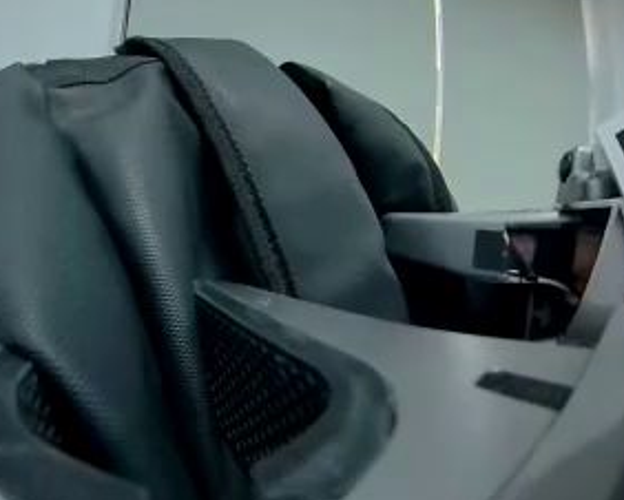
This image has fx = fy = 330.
Operator: If I'm looking through this camera, how far away is point <330, 34>? Report lengths in meters.
Robot: 1.51
Operator: Where along the depth axis is point <169, 359>, counting from the camera? Report lengths in meters.
Robot: 0.10
Operator: Determine the distance from point <169, 359> to point <195, 337>. Report lengths in meters.
Robot: 0.01
Operator: Which sits further from the lens, point <348, 16> or point <195, 337>?
Robot: point <348, 16>
Operator: Which is nearest the camera out of point <335, 32> and point <423, 116>?
Robot: point <335, 32>
